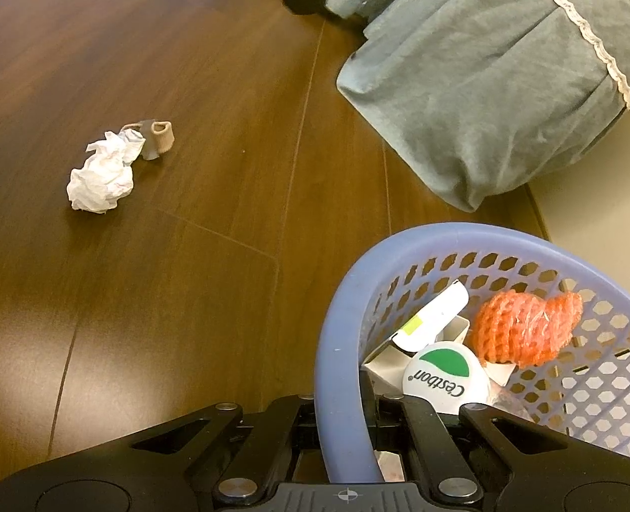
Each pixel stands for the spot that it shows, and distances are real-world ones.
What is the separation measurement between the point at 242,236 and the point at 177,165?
9.3cm

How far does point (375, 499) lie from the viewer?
5.1 centimetres

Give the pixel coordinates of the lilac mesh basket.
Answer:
[335, 334]

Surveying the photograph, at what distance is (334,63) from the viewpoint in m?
0.625

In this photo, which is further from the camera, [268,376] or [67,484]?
[268,376]

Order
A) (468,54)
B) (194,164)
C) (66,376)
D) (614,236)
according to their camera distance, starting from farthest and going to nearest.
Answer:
(614,236) > (468,54) > (194,164) > (66,376)

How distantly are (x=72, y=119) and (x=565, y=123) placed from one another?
0.657m

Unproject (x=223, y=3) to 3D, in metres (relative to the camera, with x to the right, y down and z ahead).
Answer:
(-0.165, -0.440, 0.530)

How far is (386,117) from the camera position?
0.612 meters

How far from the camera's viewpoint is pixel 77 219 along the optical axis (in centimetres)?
24.9

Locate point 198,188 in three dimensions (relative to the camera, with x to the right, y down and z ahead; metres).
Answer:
(-0.107, -0.063, 0.331)

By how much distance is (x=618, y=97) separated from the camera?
1.386 ft

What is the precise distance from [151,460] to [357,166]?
477 mm

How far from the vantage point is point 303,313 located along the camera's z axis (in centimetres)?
33.2

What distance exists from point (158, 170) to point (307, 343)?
20.5 centimetres

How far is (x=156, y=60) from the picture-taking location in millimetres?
378

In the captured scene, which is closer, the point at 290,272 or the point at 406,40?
the point at 290,272

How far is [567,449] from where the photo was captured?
0.056m

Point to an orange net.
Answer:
[528, 328]
